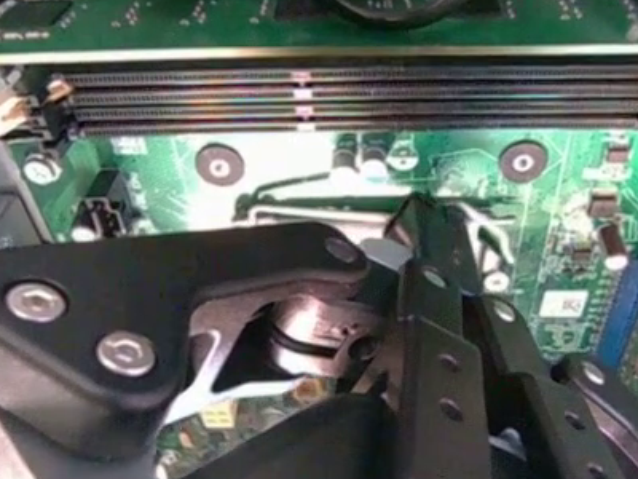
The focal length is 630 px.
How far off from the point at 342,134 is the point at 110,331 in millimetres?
92

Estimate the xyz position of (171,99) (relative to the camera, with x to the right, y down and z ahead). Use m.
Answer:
(-0.032, -0.031, 0.145)

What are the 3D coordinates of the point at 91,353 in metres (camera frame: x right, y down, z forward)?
(-0.025, 0.013, 0.072)

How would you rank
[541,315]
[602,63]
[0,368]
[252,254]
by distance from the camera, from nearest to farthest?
[0,368], [252,254], [602,63], [541,315]

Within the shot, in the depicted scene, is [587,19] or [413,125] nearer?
[587,19]

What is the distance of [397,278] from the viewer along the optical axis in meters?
0.118

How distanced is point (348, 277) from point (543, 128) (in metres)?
0.068

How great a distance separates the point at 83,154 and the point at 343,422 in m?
0.111

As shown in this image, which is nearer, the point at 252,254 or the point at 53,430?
the point at 53,430

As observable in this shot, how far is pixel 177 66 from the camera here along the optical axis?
14.0cm

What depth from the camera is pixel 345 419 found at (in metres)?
0.084

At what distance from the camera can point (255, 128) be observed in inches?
5.85

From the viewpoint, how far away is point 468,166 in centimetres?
15.8

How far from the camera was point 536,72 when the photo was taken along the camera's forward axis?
5.27 inches

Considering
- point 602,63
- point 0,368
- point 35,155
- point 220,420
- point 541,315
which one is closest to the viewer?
point 0,368

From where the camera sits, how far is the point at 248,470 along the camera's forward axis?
0.072m

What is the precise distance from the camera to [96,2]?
12.0 centimetres

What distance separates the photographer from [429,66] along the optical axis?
0.445 ft

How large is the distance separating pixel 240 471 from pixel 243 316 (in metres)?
0.031

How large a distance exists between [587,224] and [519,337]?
0.068m

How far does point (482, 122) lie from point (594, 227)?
52mm

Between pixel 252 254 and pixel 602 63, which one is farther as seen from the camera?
pixel 602 63

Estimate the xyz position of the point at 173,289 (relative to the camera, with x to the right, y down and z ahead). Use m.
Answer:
(-0.019, 0.007, 0.086)
